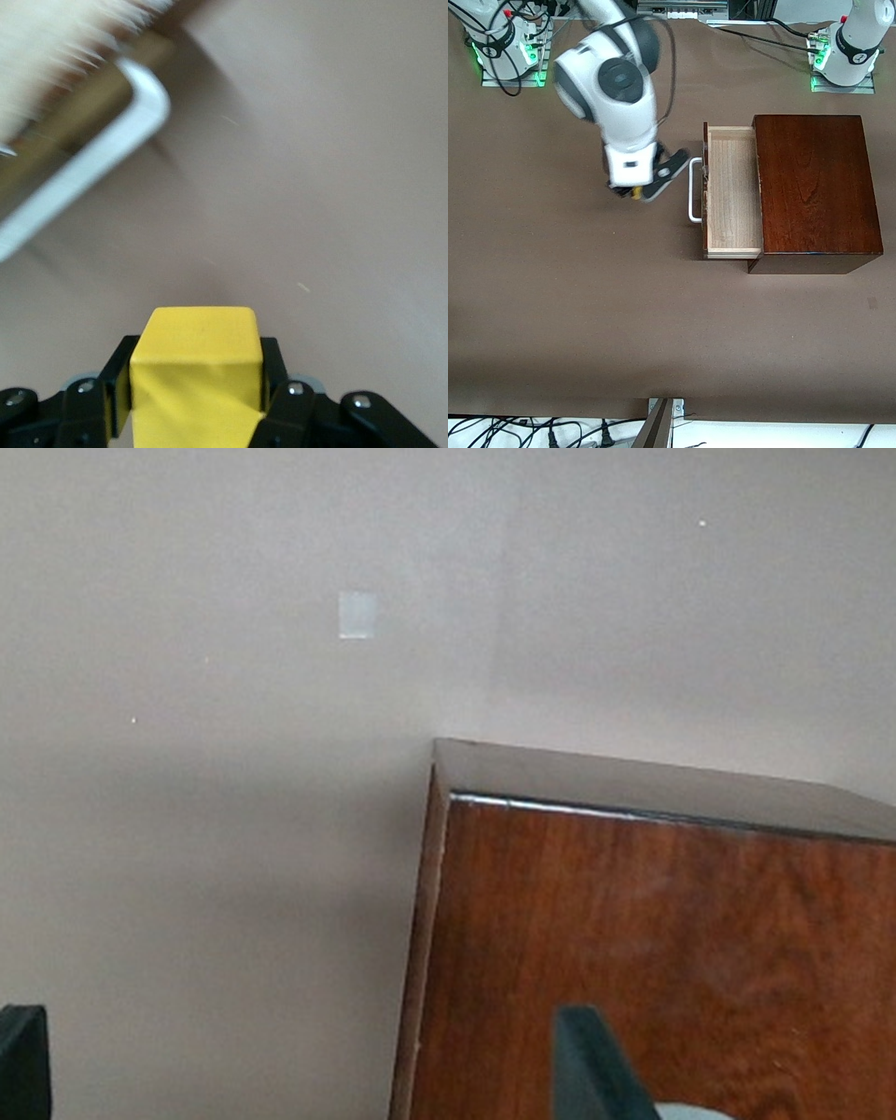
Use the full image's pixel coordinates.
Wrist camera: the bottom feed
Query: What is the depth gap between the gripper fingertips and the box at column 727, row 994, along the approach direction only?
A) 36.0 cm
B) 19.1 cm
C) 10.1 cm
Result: B) 19.1 cm
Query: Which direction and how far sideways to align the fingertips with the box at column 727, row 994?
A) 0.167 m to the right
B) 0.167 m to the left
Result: A) 0.167 m to the right
